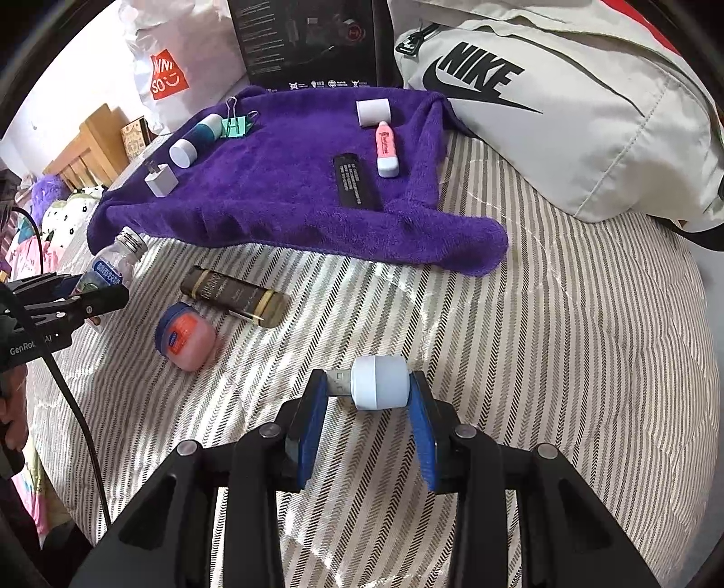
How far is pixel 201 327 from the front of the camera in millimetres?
140

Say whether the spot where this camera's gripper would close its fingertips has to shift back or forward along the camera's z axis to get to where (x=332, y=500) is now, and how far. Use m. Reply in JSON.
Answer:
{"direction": "back", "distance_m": 0.021}

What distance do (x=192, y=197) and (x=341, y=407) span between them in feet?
0.78

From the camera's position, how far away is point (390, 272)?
6.44 inches

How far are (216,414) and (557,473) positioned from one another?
15.6 centimetres

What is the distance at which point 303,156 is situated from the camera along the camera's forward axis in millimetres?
223

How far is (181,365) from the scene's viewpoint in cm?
13.2

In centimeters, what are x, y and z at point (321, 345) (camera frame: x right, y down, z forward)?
(-2.5, 2.0, 14.6)

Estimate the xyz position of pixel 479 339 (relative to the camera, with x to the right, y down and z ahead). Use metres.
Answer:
(0.061, 0.017, 0.142)

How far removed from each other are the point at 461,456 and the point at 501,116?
0.794 ft

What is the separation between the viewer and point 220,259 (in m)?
0.18

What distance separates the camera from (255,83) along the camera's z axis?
0.31 meters

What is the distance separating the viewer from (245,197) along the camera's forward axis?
0.665 ft

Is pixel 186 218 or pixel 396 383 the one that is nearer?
pixel 396 383

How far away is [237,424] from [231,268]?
0.341 ft

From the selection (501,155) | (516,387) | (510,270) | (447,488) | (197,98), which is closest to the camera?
(447,488)

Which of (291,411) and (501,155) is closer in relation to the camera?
(291,411)

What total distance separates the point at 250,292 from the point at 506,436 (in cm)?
16.2

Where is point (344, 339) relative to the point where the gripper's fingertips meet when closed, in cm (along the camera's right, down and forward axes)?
(-1.3, -1.9, 1.8)

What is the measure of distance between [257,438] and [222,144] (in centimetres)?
33.4

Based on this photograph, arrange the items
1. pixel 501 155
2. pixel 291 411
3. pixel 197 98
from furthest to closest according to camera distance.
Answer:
pixel 197 98 > pixel 501 155 > pixel 291 411

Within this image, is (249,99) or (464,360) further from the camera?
(249,99)

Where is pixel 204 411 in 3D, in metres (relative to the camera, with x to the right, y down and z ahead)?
(-0.092, 0.059, 0.130)

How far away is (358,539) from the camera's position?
0.10m

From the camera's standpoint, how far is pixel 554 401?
0.12 meters

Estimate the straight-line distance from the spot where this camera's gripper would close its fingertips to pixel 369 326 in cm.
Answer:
3.3

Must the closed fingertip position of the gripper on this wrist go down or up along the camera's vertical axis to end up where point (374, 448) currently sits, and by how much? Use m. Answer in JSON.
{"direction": "down", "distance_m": 0.030}
